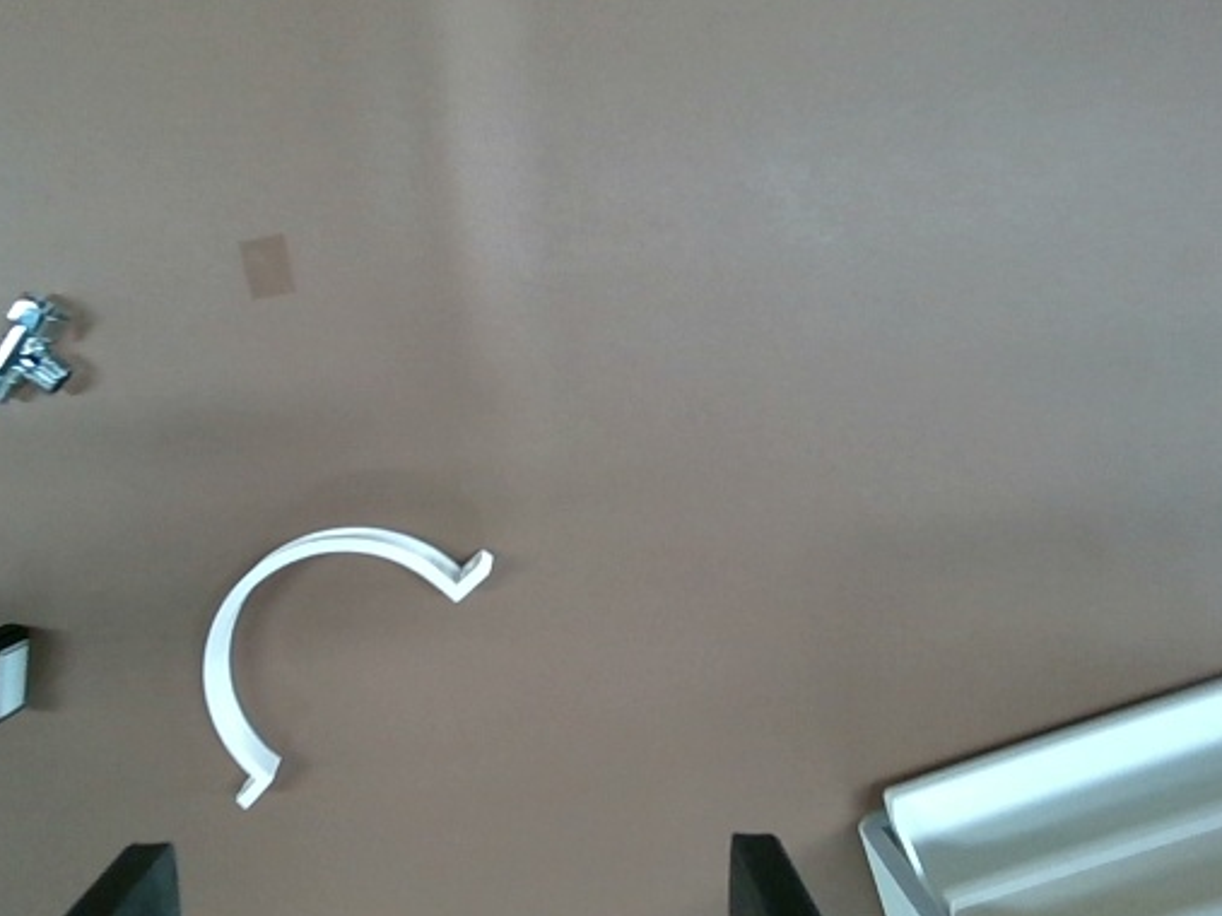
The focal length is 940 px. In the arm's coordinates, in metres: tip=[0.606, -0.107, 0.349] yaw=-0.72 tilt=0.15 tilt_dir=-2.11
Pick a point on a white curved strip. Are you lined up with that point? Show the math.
White curved strip: pixel (222, 625)
Where the gripper would land: (481, 467)
Offset right in the picture ~ -0.144 m
Offset up in the picture ~ -0.082 m
Picture right, in the arm's axes = (cos(yaw), sin(yaw)) = (cos(-0.72), sin(-0.72)) = (0.752, -0.659)
Picture up, in the arm's axes = (-sin(yaw), cos(yaw)) = (0.659, 0.752)
Move = offset right * picture right + offset up * picture up = -0.144 * (0.752, -0.659) + (-0.082) * (0.659, 0.752) = (-0.162, 0.033) m
Target = tip + move = (0.606, -0.107) + (-0.162, 0.033) = (0.444, -0.074) m
Length of the move = sqrt((-0.162)**2 + 0.033**2) = 0.165 m
Lined up (within 0.02 m)? 0.165 >= 0.02, so no
